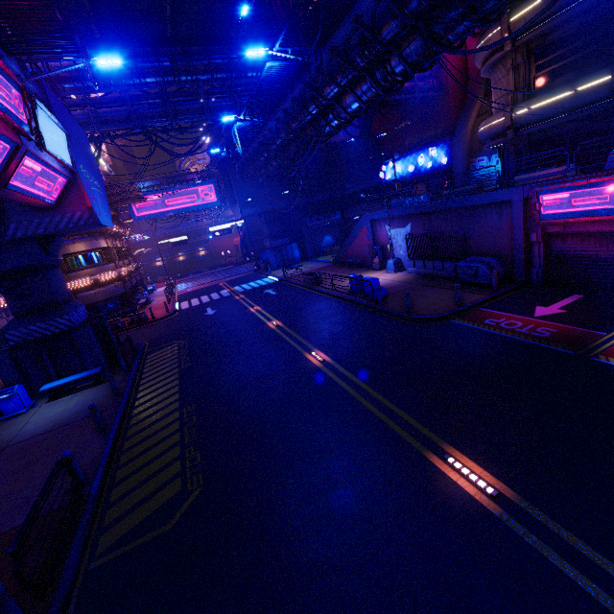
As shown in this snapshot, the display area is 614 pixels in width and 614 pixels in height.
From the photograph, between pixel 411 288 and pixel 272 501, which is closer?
pixel 272 501

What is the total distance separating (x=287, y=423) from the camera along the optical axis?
927 cm

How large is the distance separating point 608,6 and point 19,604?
94.2 feet

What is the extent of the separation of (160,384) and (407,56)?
17457mm

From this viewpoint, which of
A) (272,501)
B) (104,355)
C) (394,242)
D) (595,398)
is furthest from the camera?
(394,242)

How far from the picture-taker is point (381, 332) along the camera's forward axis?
14.1 m

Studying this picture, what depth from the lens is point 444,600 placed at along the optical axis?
452 cm

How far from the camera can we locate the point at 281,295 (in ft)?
84.7

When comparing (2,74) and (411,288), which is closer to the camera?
(2,74)

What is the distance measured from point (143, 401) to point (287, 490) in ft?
28.2

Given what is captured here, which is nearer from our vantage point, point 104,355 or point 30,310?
point 30,310

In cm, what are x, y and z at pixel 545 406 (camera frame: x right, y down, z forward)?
(595, 248, 766)

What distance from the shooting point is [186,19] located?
19.8 metres

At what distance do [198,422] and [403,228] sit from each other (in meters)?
19.0

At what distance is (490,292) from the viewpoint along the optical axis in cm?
1533

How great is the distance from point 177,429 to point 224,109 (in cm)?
2346

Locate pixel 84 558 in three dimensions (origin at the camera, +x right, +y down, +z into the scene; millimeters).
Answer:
(-4671, 5297, 6457)

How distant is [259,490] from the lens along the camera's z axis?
7133 mm

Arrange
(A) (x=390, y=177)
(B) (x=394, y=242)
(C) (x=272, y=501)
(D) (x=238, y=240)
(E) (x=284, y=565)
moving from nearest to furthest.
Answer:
(E) (x=284, y=565) → (C) (x=272, y=501) → (B) (x=394, y=242) → (A) (x=390, y=177) → (D) (x=238, y=240)

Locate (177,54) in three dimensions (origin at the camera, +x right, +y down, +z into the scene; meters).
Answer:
(-9.40, -18.28, 22.20)

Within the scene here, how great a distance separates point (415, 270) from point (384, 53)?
41.9ft

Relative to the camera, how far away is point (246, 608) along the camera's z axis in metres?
4.96

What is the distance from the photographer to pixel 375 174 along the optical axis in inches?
1649
